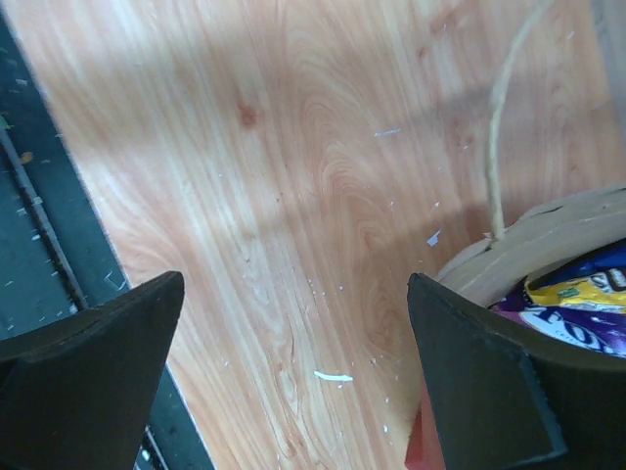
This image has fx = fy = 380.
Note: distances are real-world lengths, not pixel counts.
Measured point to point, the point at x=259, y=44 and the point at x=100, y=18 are 9.8 cm apart.
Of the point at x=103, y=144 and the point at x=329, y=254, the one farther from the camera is the point at x=329, y=254.
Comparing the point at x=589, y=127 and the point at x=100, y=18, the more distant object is the point at x=589, y=127.
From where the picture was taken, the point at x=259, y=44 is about 25.7 cm away.
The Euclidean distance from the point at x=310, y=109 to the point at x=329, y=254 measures 10.7 cm.
